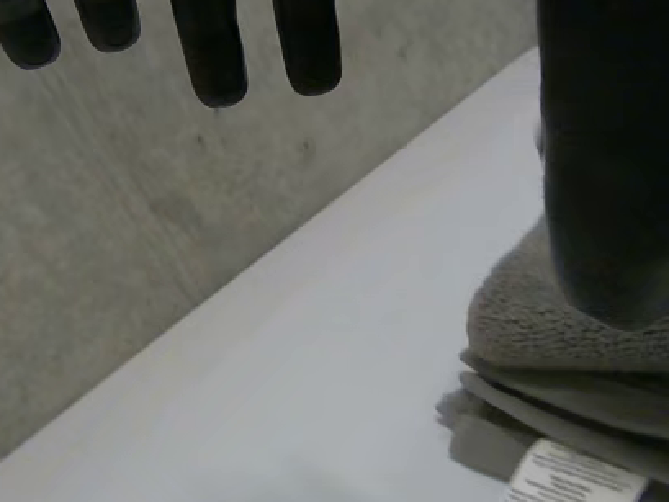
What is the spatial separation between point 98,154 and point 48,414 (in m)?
0.265

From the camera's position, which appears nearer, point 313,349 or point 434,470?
point 434,470

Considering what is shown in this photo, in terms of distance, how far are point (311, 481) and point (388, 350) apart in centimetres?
10.5

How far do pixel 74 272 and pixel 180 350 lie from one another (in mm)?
140

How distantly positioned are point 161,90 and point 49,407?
0.346 m

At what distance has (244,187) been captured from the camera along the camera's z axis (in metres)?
0.734

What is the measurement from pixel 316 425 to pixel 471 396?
0.099 meters

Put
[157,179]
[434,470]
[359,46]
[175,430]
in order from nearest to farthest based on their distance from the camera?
1. [434,470]
2. [175,430]
3. [157,179]
4. [359,46]

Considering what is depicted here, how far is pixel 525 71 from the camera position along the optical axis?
2.838 ft

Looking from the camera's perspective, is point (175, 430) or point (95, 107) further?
point (95, 107)

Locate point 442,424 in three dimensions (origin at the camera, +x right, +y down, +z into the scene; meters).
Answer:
(0.052, 0.084, 0.316)

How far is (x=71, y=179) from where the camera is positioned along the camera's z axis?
2.068 feet

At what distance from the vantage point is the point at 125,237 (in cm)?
66.1

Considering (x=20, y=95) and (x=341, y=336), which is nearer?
(x=341, y=336)

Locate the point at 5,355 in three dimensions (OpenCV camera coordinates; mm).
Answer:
(-315, 101, 602)

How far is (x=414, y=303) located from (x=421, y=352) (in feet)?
0.209

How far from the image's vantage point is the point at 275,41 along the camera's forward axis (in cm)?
75.1

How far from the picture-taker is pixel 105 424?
0.539 meters

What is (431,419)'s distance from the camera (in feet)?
1.061

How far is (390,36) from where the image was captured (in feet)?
2.760

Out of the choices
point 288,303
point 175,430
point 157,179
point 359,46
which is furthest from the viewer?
point 359,46

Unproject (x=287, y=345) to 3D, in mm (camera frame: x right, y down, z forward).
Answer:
(-36, 72, 489)

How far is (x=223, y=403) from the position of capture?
1.494 feet
